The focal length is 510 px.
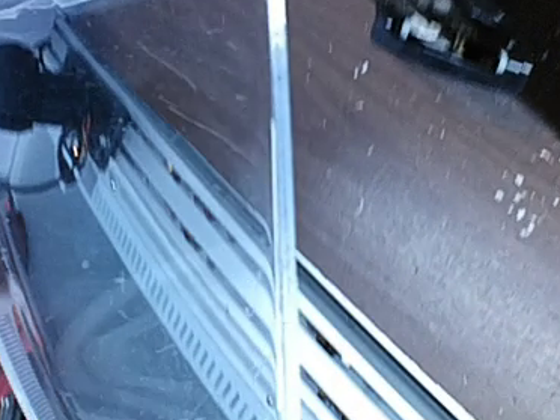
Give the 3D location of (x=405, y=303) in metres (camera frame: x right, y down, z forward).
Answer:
(0.070, 0.053, 0.279)

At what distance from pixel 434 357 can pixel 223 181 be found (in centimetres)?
20.8

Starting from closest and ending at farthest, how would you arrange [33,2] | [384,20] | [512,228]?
[384,20]
[512,228]
[33,2]

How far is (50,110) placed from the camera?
50.4 cm

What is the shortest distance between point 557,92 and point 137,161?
0.375m

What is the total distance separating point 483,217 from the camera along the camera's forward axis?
24.8 cm

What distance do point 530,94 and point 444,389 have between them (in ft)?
0.536

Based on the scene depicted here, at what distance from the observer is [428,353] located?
267 mm

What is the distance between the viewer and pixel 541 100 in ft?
0.617

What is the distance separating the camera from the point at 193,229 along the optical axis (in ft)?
1.358

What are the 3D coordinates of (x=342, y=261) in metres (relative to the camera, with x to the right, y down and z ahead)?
(0.038, 0.031, 0.310)

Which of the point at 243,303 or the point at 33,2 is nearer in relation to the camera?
the point at 243,303

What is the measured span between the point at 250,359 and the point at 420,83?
0.231m

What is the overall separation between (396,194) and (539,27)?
0.438 ft

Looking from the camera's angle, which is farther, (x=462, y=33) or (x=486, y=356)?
(x=486, y=356)

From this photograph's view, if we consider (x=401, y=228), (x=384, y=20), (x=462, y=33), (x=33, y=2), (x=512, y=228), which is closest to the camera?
(x=462, y=33)

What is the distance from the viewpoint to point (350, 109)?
1.008ft

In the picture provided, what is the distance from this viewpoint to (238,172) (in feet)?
1.254

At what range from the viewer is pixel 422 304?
27.2 centimetres

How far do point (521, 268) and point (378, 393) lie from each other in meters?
0.114

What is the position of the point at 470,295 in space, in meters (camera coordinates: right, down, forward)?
(0.099, 0.045, 0.252)

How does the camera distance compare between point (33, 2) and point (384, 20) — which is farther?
point (33, 2)

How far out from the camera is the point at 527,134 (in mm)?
231
